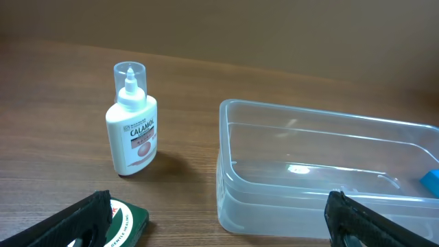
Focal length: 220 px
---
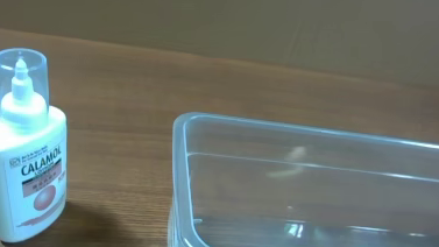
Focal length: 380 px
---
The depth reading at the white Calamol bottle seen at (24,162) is 0.22m.
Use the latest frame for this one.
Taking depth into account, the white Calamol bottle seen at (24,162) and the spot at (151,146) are 0.18m apart.
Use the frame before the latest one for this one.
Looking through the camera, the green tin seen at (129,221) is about 0.21m away.
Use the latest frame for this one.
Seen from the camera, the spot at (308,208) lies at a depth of 0.33m.
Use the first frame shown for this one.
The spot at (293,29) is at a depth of 0.55m.
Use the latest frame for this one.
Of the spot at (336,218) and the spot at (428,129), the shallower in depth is the spot at (336,218).
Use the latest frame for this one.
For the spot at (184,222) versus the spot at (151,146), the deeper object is the spot at (151,146).
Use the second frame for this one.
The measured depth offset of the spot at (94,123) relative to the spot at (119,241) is 0.12m.
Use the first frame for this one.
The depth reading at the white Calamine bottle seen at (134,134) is 0.24m.
